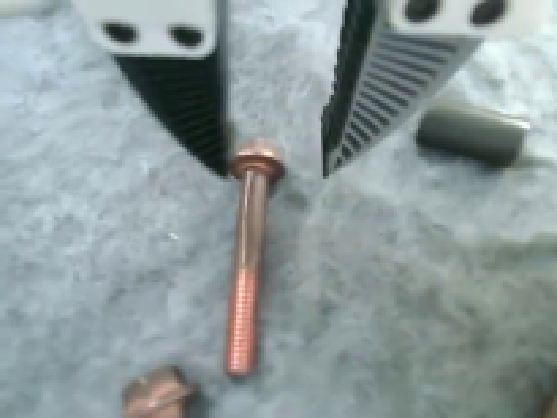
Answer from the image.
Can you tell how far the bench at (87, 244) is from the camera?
Roughly 13.4 centimetres
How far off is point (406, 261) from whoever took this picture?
Roughly 12.8 centimetres
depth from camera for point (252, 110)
Roughly 16.1 centimetres
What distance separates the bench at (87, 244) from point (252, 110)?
Roughly 8.0 centimetres
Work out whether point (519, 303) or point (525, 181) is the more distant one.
Point (525, 181)
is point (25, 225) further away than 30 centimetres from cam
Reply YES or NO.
NO
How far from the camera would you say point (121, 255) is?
Roughly 13.1 centimetres
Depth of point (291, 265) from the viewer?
Roughly 12.8 centimetres
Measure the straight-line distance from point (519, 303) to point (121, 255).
Roughly 12.7 centimetres
